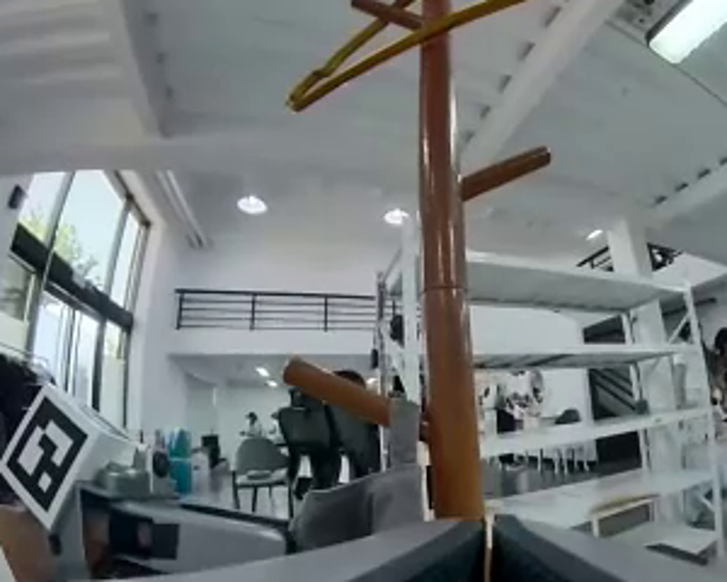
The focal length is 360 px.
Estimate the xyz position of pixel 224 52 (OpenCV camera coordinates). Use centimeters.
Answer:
(-80.1, -124.1, 187.7)

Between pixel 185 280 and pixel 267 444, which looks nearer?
pixel 267 444

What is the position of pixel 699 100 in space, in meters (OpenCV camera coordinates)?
(1.972, -1.337, 1.564)

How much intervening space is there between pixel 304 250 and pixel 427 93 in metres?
7.921

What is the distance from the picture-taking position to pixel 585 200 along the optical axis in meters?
2.628

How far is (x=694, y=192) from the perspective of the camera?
2244 millimetres

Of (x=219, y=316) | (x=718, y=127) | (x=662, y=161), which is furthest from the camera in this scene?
(x=219, y=316)

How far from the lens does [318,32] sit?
5.753ft

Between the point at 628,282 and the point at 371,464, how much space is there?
72.99 inches

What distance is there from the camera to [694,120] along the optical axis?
1713 mm

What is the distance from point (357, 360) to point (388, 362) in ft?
19.092

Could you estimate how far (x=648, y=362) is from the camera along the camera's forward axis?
207.9cm

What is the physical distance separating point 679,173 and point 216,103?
11.266 ft

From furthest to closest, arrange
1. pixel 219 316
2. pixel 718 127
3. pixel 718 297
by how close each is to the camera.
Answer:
1. pixel 219 316
2. pixel 718 297
3. pixel 718 127

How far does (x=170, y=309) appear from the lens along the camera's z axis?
25.190 feet

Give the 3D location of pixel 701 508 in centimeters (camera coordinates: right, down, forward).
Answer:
(235.5, 160.4, 159.7)

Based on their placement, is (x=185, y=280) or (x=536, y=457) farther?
(x=185, y=280)

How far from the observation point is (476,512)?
191 millimetres

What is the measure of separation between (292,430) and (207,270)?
6.118 meters

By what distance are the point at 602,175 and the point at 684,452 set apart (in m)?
2.344

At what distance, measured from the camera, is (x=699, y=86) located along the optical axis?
4.821 feet

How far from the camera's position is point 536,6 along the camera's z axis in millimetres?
1411
